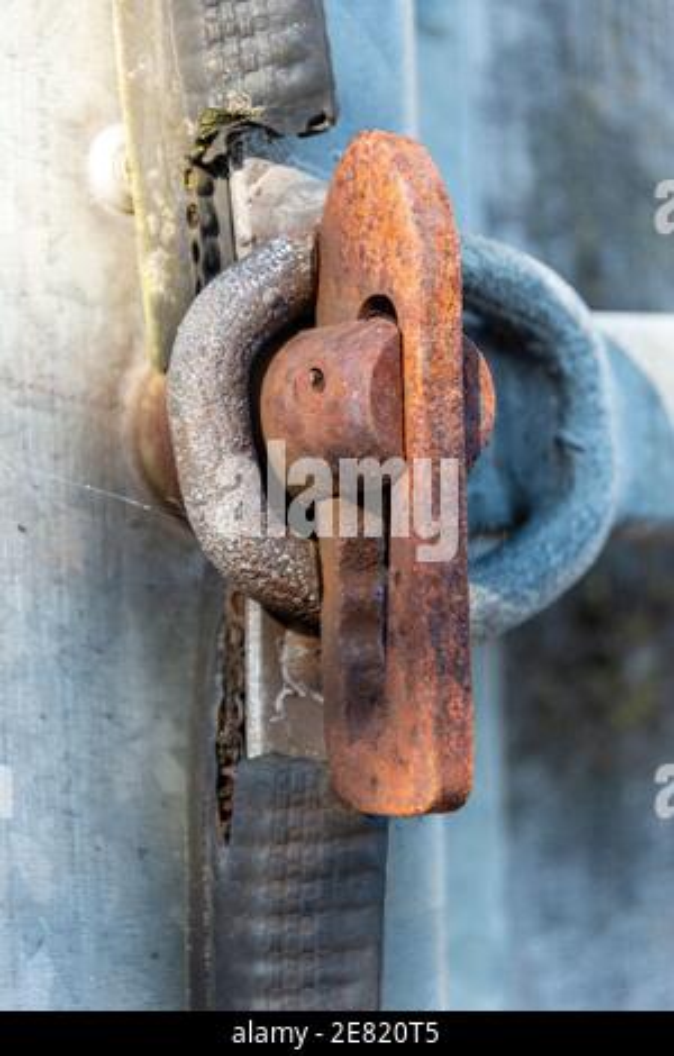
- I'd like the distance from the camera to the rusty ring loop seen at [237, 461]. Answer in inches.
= 15.4
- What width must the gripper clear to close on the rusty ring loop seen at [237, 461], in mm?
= 70
